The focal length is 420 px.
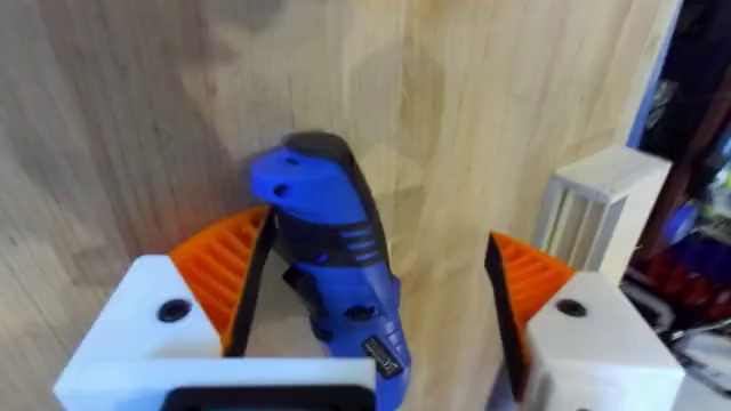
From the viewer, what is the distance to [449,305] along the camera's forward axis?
0.350m

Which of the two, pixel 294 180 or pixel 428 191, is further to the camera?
pixel 428 191

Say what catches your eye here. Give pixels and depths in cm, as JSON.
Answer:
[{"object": "blue screwdriver", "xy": [331, 263], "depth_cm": 18.7}]

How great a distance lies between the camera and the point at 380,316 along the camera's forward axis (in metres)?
0.213

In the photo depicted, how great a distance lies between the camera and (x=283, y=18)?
159 millimetres

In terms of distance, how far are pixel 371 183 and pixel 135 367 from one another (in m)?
0.146

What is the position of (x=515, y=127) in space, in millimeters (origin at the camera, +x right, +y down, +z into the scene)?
(101, -50, 292)

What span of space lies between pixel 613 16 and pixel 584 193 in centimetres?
13.5

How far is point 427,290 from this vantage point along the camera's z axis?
0.318 metres

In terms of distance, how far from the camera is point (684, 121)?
1096 millimetres

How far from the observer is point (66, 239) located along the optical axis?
0.148m

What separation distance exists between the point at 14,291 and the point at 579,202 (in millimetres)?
366

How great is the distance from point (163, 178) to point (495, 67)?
0.628 ft

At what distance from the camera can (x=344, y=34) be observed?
0.178m

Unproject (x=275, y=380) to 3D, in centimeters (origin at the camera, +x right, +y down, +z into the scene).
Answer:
(-2.3, 4.4, 10.1)

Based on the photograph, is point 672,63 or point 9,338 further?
point 672,63

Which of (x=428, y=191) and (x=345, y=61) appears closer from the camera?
(x=345, y=61)

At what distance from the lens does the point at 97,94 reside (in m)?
0.134
